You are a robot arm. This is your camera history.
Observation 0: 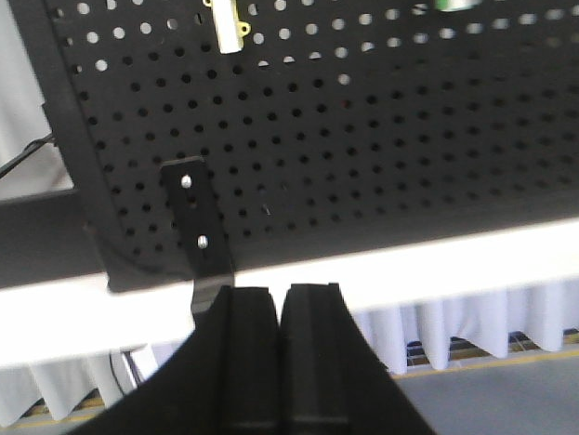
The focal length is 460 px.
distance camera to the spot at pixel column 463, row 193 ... 32.4 cm.
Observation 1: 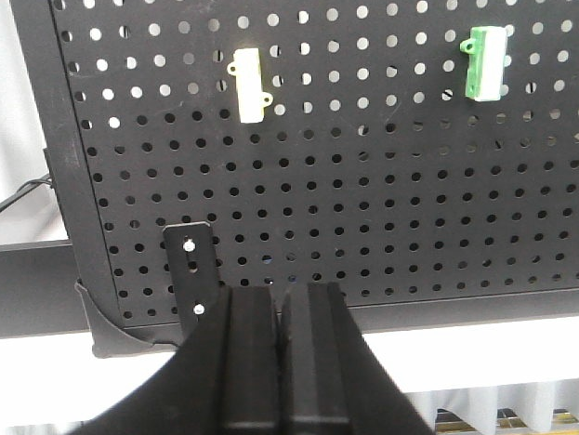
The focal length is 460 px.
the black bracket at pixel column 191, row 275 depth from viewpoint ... 29.8 cm.
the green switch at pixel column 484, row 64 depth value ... 24.1 cm.
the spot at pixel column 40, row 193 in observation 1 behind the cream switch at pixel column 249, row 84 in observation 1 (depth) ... 24.4 cm.
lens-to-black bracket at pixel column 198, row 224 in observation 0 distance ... 31.9 cm.
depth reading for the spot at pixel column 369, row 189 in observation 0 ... 31.8 cm.
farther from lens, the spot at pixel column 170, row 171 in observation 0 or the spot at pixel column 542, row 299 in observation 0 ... The spot at pixel column 542, row 299 in observation 0.
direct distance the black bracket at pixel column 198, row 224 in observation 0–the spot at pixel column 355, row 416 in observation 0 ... 26.1 cm.
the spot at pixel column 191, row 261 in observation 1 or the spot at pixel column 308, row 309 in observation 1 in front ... The spot at pixel column 308, row 309 in observation 1.
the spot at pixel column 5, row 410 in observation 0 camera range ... 129.7 cm.
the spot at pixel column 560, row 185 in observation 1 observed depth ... 28.9 cm.
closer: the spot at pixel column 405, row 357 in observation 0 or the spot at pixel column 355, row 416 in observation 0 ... The spot at pixel column 355, row 416 in observation 0.
